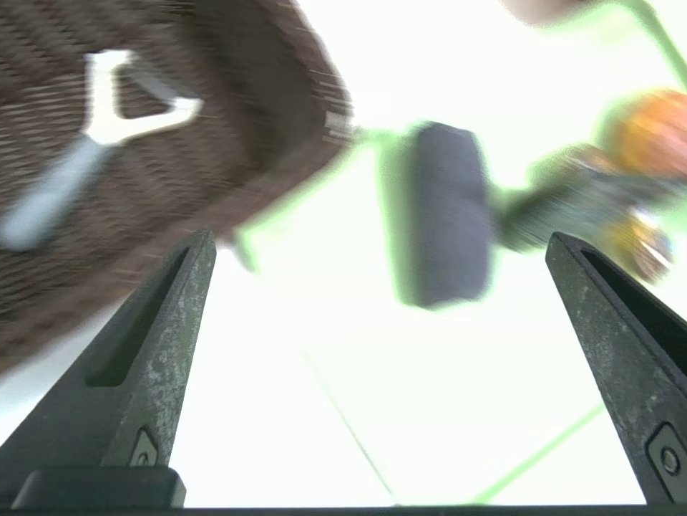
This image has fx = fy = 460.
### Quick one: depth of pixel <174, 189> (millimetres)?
322 millimetres

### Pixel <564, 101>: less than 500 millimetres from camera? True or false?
True

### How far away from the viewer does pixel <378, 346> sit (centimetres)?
32.7 centimetres

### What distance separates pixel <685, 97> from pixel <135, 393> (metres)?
0.400 metres

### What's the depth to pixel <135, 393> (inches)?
2.9 inches

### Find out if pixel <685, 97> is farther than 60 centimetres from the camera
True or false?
False

